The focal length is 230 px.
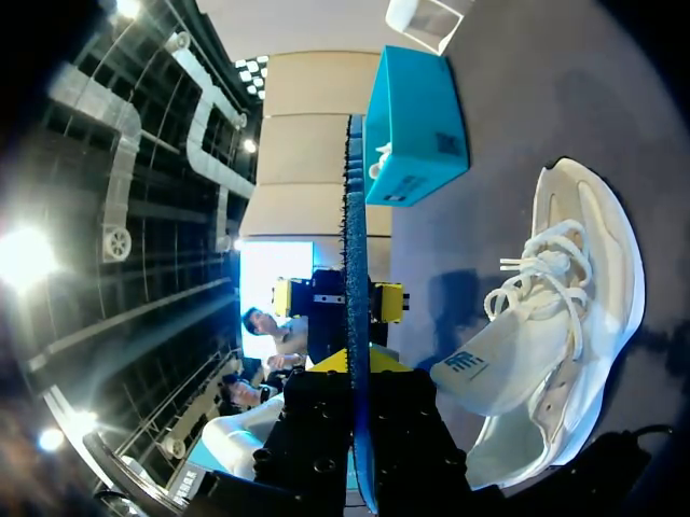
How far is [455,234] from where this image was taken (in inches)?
15.80

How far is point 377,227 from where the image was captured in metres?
2.01

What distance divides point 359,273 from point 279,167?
2.44 metres

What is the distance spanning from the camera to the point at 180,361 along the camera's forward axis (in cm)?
363.9

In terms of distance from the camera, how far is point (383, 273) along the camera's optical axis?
2.02 meters

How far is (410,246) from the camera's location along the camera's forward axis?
677 millimetres

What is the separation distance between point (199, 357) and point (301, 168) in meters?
5.33

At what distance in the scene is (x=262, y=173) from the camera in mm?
2116

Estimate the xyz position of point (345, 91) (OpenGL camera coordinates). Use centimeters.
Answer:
(-15.5, 183.0, -186.9)

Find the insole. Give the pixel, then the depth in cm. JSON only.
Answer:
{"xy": [354, 270], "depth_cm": 7.5}

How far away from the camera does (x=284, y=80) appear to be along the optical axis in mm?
1735

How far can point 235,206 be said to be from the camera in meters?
5.81

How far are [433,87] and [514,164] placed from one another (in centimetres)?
23.7

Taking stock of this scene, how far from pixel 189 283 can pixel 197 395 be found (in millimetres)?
2902

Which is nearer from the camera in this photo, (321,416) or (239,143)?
(321,416)

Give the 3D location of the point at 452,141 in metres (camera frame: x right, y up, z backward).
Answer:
(0.158, 0.212, -0.325)

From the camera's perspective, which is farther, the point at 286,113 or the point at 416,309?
the point at 286,113

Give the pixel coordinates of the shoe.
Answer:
(562, 311)

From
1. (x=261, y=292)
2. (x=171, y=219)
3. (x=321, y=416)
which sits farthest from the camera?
(x=171, y=219)
